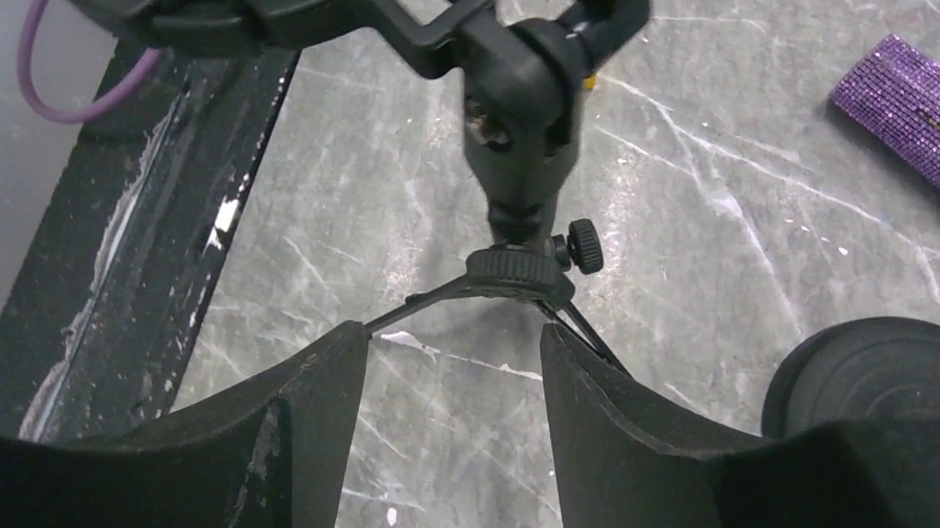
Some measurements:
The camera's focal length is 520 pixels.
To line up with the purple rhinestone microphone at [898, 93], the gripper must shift right.
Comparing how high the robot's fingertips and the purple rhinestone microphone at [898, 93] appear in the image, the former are lower.
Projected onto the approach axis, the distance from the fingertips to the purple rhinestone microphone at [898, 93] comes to 0.141 m.
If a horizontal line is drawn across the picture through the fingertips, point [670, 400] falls below it.
